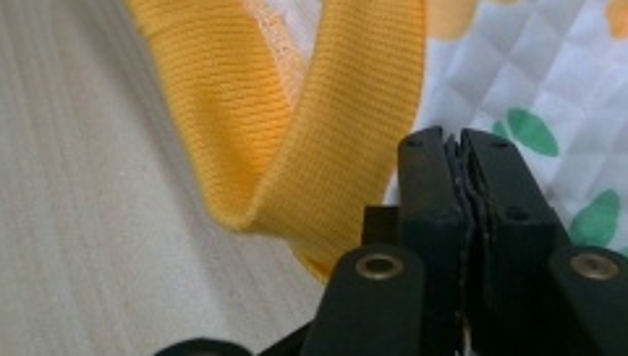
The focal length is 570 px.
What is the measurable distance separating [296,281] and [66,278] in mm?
53

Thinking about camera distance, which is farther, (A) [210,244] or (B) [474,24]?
(A) [210,244]

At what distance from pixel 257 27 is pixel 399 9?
1.04 inches

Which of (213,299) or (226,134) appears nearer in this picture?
(226,134)

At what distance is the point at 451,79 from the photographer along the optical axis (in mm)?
92

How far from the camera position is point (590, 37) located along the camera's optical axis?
9.5cm

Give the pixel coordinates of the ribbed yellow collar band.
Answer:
[354, 24]

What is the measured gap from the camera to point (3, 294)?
140 mm

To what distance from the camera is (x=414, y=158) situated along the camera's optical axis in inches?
3.38

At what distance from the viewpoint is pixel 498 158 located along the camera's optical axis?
0.083m

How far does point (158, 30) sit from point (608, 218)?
3.24 inches

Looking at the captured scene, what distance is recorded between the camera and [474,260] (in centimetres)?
7.6

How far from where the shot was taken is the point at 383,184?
0.095m

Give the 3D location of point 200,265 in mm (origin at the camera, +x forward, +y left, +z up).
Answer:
(129, 24, -19)

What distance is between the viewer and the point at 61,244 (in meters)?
0.141

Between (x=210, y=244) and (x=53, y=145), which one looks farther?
(x=53, y=145)

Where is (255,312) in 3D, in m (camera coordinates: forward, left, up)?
(0.121, 0.011, -0.027)

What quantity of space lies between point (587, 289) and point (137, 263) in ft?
0.328
